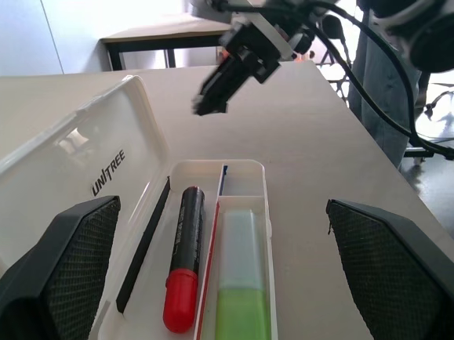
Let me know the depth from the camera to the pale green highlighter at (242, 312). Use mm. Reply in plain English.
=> The z-distance from the camera to the pale green highlighter at (242, 312) is 155 mm.
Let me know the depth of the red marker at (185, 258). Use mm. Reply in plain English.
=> The z-distance from the camera to the red marker at (185, 258) is 184 mm.
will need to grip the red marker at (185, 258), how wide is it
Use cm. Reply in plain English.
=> The physical width of the red marker at (185, 258) comes out to 1.6 cm.
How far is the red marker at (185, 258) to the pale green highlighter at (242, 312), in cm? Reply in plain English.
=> The distance of the red marker at (185, 258) from the pale green highlighter at (242, 312) is about 4.7 cm.
